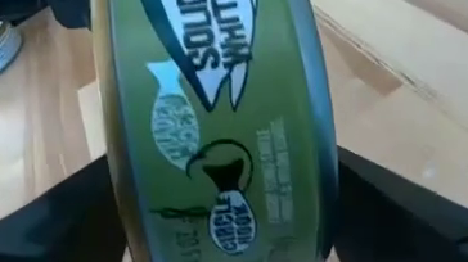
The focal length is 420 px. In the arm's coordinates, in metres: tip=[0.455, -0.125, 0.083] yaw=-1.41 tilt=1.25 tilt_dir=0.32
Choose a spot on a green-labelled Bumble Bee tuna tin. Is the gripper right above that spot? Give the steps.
Green-labelled Bumble Bee tuna tin: pixel (208, 48)
Going straight down, the gripper lands at: (231, 163)
Error right in the image ~ 0.012 m (as if seen from straight overhead; perspective puts the point's pixel left of the landing spot)
Error up in the image ~ -0.011 m (as if seen from straight overhead; perspective puts the point's pixel above the landing spot)
Image right, in the arm's axes = (cos(yaw), sin(yaw)) = (cos(-1.41), sin(-1.41)) = (0.160, -0.987)
Image up, in the arm's axes = (-sin(yaw), cos(yaw)) = (0.987, 0.160)
Move = error right * image right + error up * image up = 0.012 * (0.160, -0.987) + (-0.011) * (0.987, 0.160) = (-0.009, -0.014) m
Target = tip + move = (0.455, -0.125) + (-0.009, -0.014) = (0.446, -0.139) m
Distance to move = sqrt((-0.009)**2 + (-0.014)**2) = 0.017 m
Lined up (within 0.02 m)? 0.017 < 0.02, so yes
